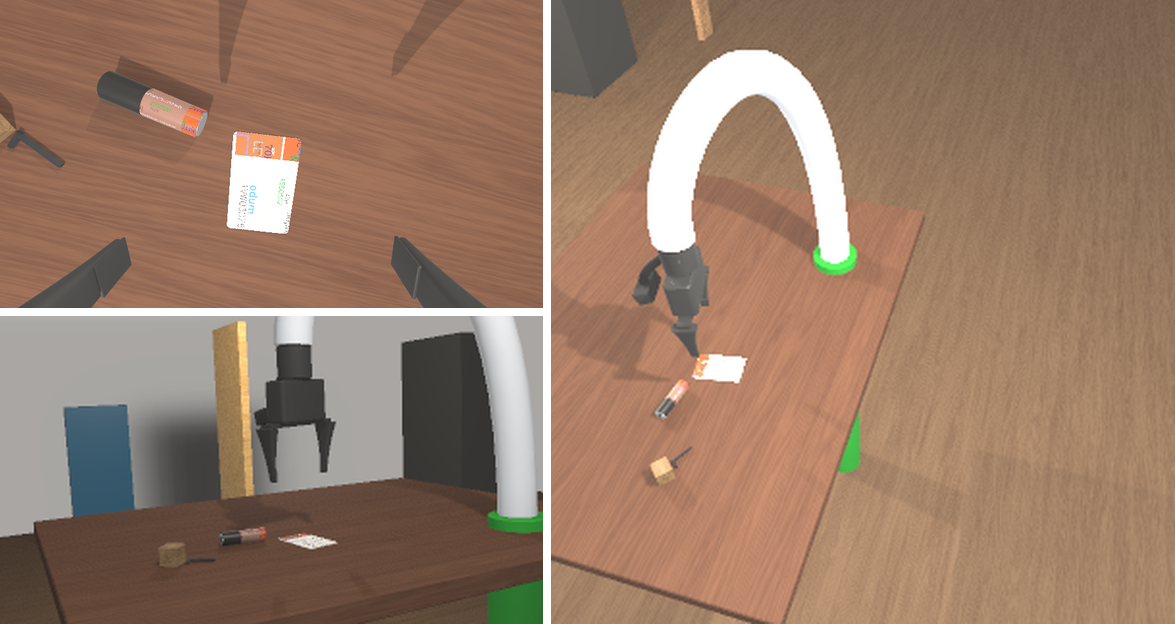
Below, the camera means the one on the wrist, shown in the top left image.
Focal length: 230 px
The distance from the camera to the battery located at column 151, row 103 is 15.7 cm.
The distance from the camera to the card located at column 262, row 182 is 19.3 cm.
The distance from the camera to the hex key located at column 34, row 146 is 18.3 cm.
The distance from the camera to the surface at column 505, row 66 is 16.7 cm.
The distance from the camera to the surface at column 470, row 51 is 16.5 cm.
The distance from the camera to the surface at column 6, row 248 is 21.4 cm.
